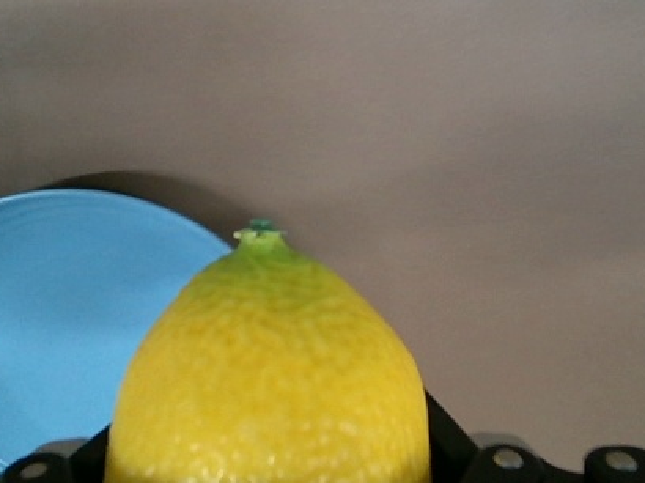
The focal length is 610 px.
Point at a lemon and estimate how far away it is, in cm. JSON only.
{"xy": [268, 409], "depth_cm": 9.2}
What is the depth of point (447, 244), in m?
0.309
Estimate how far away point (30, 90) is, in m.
0.269
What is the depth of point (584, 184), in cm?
30.5
